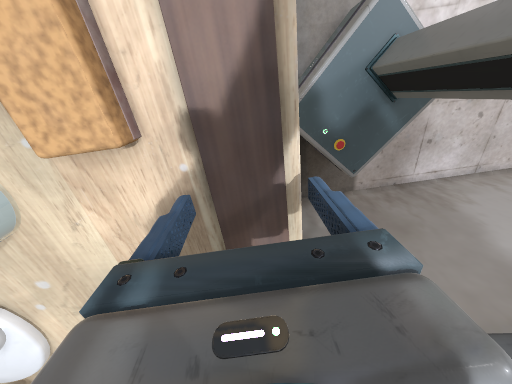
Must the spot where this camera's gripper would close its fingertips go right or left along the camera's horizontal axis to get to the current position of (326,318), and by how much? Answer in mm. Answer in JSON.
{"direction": "right", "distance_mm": 23}

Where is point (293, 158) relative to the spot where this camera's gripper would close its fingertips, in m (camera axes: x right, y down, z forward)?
(0.039, -0.034, 0.009)

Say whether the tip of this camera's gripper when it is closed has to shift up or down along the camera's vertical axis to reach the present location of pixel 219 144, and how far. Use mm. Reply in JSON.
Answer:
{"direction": "up", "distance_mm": 42}

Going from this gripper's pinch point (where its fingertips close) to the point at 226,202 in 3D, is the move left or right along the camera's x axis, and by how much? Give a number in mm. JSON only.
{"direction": "left", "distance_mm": 23}

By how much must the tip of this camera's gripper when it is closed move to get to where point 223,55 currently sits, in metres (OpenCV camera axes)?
(-0.017, -0.096, -0.035)

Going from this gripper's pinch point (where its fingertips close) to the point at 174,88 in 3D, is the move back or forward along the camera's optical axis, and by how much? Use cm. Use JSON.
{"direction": "back", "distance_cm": 2.1}

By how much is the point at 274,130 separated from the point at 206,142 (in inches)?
2.20

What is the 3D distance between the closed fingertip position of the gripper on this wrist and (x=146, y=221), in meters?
0.12

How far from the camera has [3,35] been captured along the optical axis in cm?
10.1

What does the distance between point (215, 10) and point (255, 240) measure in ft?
0.61

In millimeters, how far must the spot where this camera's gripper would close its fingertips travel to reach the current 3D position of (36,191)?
196

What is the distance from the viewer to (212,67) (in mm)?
132

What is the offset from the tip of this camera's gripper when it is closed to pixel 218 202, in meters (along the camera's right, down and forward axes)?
(-0.031, 0.006, 0.016)

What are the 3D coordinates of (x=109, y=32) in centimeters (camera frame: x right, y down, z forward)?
(-9.7, -10.6, 12.6)

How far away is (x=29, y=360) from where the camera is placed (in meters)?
0.27

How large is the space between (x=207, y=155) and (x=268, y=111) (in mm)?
61

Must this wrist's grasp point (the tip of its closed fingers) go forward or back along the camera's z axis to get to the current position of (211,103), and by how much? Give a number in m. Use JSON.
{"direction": "back", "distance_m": 0.022}

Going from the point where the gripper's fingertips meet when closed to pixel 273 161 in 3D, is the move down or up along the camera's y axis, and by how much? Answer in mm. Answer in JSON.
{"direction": "up", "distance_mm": 30}

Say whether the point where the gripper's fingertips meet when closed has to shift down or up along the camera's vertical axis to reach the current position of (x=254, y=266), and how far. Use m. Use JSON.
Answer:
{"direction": "down", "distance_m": 0.023}

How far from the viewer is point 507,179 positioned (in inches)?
42.94
